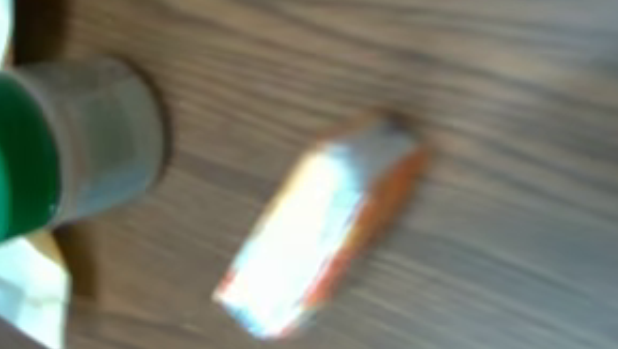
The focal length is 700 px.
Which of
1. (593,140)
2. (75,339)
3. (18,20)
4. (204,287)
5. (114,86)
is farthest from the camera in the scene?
(75,339)

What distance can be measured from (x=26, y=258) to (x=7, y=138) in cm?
13.6

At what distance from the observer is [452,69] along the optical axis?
232 millimetres

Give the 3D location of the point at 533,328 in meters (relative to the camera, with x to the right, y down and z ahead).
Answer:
(0.077, 0.053, 0.240)

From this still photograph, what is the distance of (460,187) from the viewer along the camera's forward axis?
242 mm

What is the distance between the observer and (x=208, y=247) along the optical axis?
0.32 metres

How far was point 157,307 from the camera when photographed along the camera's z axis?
0.35m

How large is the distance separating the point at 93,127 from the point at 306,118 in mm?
85

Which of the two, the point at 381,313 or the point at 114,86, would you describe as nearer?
the point at 381,313

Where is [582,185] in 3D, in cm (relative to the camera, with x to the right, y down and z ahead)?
(8.6, 0.3, 21.9)

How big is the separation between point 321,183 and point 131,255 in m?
0.17

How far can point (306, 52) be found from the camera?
26.2cm

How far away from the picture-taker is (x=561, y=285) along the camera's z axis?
0.23 meters

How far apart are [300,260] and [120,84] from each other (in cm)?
12.7

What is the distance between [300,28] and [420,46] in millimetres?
49

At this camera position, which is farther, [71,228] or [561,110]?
[71,228]

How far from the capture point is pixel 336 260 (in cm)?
22.2

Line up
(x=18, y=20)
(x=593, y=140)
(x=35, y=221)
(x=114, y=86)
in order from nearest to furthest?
(x=593, y=140) < (x=35, y=221) < (x=114, y=86) < (x=18, y=20)

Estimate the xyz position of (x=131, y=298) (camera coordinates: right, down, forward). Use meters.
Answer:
(-0.091, 0.063, 0.357)

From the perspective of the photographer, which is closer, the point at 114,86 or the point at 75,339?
the point at 114,86

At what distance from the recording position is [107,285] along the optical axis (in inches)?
14.40

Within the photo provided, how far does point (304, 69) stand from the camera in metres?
0.27

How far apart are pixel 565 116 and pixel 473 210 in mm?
46
